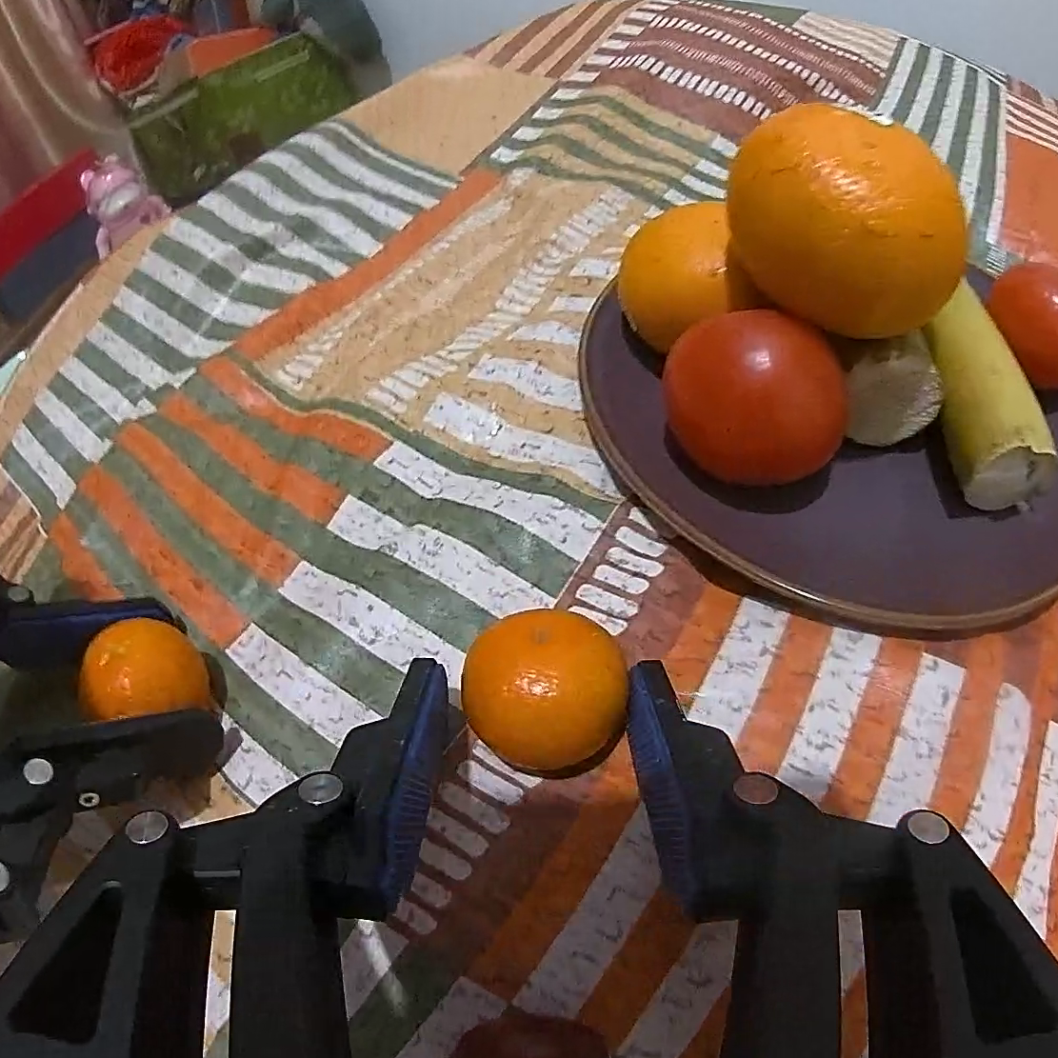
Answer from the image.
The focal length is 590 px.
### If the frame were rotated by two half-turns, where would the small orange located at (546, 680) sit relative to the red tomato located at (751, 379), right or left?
left

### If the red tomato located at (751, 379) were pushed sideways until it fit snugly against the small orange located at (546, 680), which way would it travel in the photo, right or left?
left

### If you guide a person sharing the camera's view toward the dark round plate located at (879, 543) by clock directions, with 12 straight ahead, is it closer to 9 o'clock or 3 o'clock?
3 o'clock

